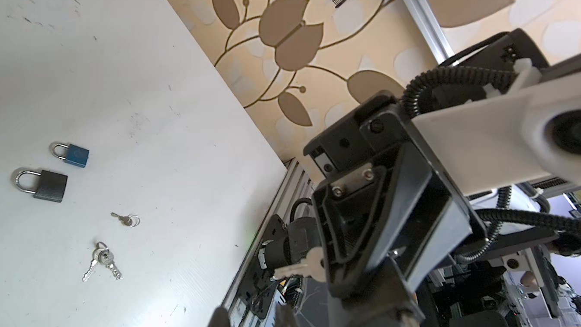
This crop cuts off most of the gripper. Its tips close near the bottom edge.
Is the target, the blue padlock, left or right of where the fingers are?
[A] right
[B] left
B
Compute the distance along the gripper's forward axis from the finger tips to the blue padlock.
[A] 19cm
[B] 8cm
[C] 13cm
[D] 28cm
D
